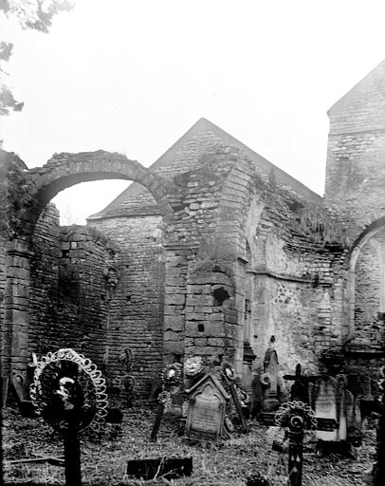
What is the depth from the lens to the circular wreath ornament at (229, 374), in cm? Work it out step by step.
Edges: (226, 362), (230, 384)
True size across the view ≈ 36.0 cm
Apparent size = √((230 - 226)² + (384 - 362)²) = 22 px
Focal length ≈ 650 px
Distance = focal length × true size / apparent size = 650 × 36.0 / 22 = 1063.6 cm
